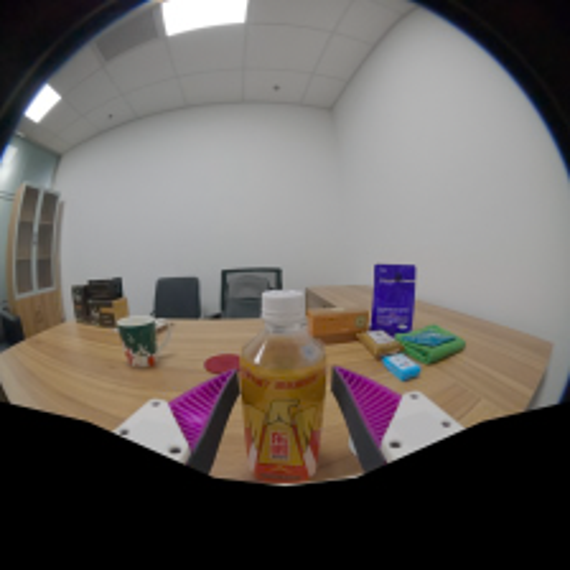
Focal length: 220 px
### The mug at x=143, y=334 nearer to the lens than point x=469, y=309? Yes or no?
yes

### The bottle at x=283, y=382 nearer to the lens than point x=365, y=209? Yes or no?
yes

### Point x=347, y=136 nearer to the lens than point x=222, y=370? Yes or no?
no

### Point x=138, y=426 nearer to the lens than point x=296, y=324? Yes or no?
yes

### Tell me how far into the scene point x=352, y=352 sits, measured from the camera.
around 46.9 cm

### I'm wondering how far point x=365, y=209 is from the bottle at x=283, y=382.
around 159.1 cm

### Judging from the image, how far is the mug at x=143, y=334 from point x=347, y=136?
around 199.4 cm

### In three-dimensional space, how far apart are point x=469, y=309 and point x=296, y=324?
around 88.3 cm

